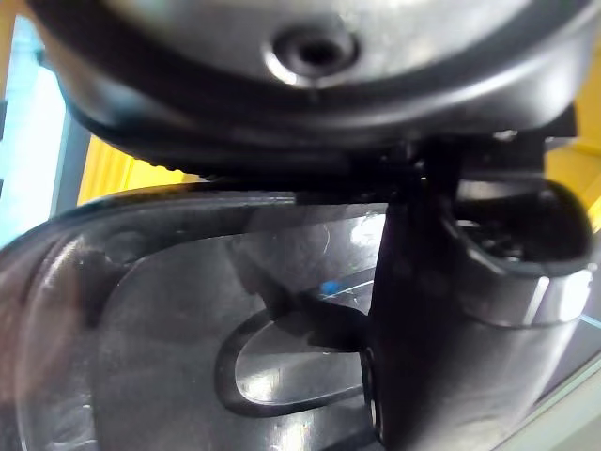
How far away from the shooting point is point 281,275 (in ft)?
0.334

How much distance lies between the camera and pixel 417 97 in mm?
44

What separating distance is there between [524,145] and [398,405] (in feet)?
0.221

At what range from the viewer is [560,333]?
1.99 inches

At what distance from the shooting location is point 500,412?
63 millimetres

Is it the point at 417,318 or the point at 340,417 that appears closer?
the point at 417,318

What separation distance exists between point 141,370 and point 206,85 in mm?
98

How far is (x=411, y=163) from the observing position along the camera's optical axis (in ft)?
0.198

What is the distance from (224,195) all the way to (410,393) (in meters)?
0.070

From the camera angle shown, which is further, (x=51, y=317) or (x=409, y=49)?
(x=51, y=317)

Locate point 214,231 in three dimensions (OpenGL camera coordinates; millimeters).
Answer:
(-30, 3, -85)

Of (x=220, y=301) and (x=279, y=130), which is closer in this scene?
(x=279, y=130)

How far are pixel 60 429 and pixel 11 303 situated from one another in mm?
49

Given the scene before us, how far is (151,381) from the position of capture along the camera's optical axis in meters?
0.100

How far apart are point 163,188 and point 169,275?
0.030 meters

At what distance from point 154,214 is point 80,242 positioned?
20 mm

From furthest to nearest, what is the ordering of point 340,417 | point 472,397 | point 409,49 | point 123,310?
point 340,417
point 123,310
point 472,397
point 409,49

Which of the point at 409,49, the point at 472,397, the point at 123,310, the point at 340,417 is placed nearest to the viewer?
the point at 409,49

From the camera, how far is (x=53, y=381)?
0.272ft

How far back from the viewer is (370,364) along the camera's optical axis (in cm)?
9.1

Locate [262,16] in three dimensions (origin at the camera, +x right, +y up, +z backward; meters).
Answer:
(-0.007, 0.029, -0.037)

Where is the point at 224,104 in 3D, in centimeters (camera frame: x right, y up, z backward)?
(-1.4, 2.2, -4.5)

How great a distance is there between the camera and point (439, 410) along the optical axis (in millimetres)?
65
